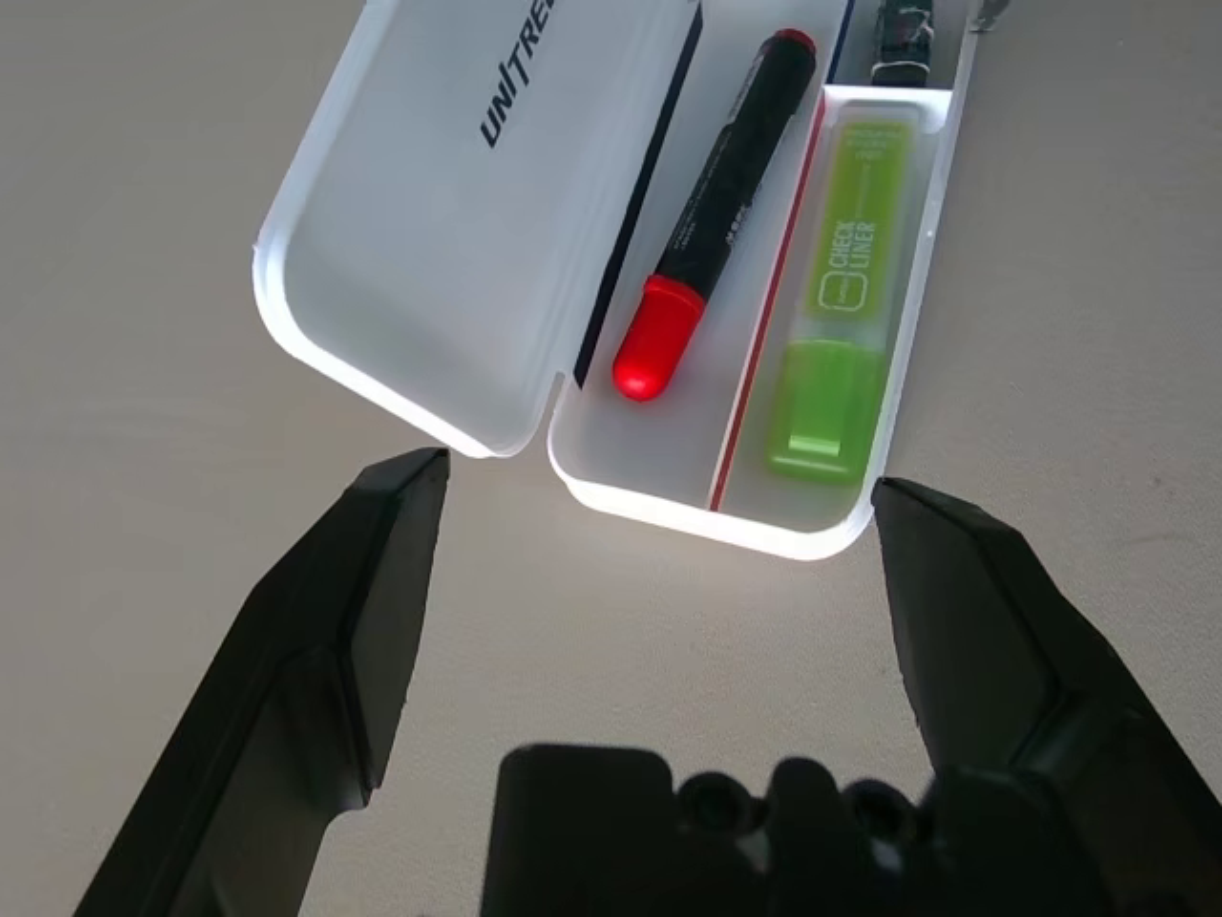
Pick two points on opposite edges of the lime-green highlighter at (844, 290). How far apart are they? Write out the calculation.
Physical span ≈ 2.3 cm
Edge pixels: (808, 283), (894, 301)
Span in the image = √((894 − 808)² + (301 − 283)²) = 88 px
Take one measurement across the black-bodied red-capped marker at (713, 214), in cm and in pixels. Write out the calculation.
Physical span ≈ 1.7 cm
Edge pixels: (687, 202), (739, 226)
Span in the image = √((739 − 687)² + (226 − 202)²) = 57 px
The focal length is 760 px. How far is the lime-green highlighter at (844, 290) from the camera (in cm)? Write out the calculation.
Depth = focal length × physical span / span in the image = 760 × 2.3 / 88 = 19.9 cm
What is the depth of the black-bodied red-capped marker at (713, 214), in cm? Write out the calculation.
Depth = focal length × physical span / span in the image = 760 × 1.7 / 57 = 22.7 cm
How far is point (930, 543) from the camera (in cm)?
10.4
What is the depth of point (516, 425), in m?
0.201
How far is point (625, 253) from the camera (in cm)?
23.6
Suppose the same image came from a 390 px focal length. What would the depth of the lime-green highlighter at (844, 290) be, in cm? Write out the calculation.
Depth = focal length × physical span / span in the image = 390 × 2.3 / 88 = 10.2 cm
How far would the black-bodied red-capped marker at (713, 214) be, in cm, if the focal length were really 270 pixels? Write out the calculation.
Depth = focal length × physical span / span in the image = 270 × 1.7 / 57 = 8.1 cm
